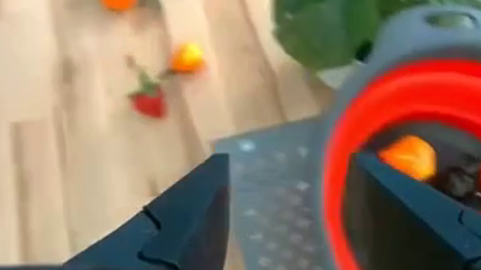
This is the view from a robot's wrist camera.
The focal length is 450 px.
Tell me if the round red bowl located at (463, 94) is further right than the fingers. Answer yes or no.
Yes.
How far forward, along the gripper's axis, is the round red bowl located at (463, 94) from the tips of the jaws?
7.2 inches.
